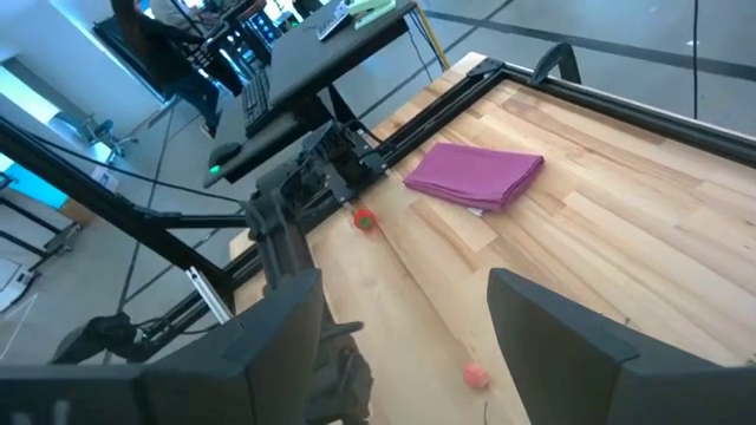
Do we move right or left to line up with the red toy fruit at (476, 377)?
Right
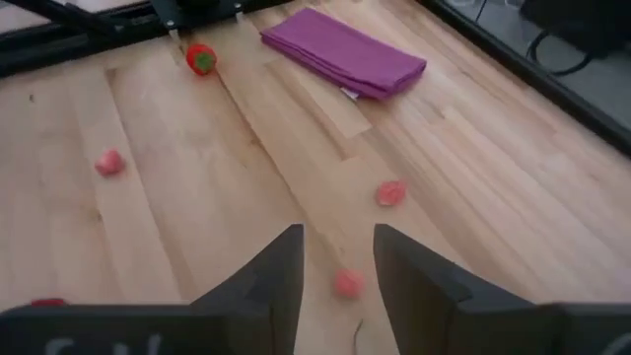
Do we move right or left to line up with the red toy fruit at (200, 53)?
Left
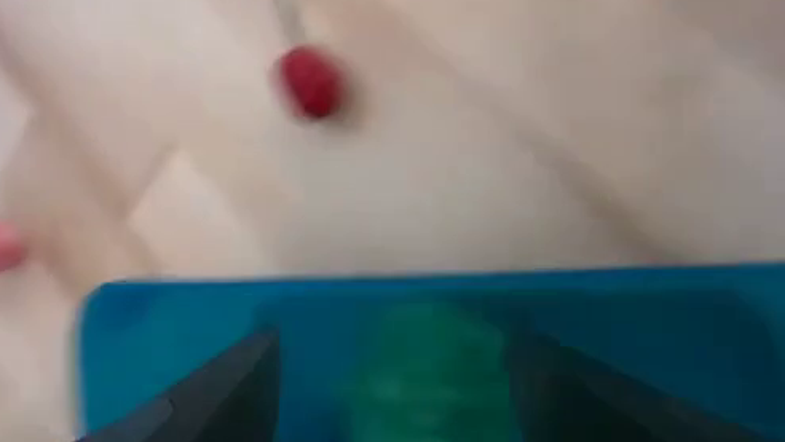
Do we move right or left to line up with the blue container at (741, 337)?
Right
